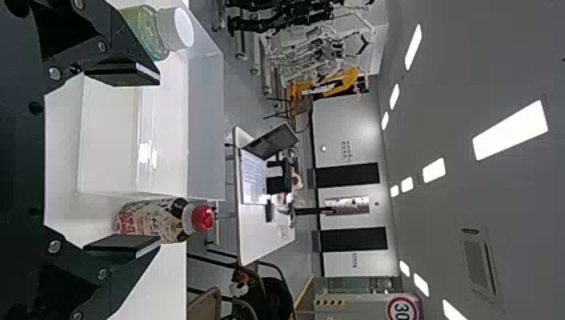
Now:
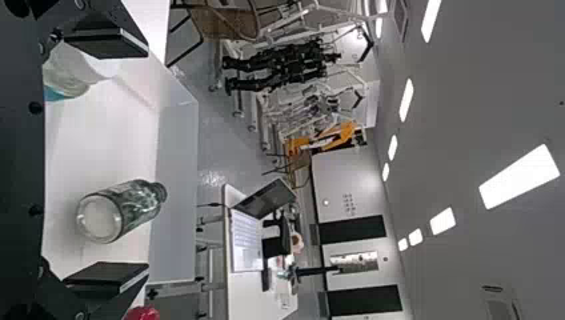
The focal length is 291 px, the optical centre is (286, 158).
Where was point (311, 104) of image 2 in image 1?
[315, 48]
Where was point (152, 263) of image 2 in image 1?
[191, 187]
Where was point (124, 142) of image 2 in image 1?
[165, 88]
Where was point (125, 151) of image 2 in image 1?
[166, 96]
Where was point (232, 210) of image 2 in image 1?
[242, 150]
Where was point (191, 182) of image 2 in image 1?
[219, 124]
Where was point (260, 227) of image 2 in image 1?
[265, 167]
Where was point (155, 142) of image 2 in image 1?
[186, 88]
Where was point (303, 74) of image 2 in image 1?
[309, 15]
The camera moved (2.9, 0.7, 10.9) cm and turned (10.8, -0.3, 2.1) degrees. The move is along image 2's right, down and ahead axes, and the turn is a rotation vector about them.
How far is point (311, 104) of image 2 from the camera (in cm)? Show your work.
In image 1: (315, 48)
Lens distortion: small
Corrected for the turn = (315, 48) rotated by (-10.8, 0.3, -2.1) degrees = (312, 106)
Shift in y = 106 - 104 = 2 px, too small to triangulate
Depth by eye ≈ 416.0 cm
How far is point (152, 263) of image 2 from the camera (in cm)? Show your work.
In image 1: (191, 187)
Lens distortion: small
Corrected for the turn = (191, 187) rotated by (-10.8, 0.3, -2.1) degrees = (191, 248)
Shift in x = 191 - 152 = 39 px
Pixels from centre = 191 - 286 = -95 px
Depth = (focal length × move right - pixels from centre × move ahead) / shift = (291 × 2.9 - (-95) × 10.9) / 39 = (843.9 - (-1035.5)) / 39 = 1879.4 / 39 = 48.2 cm
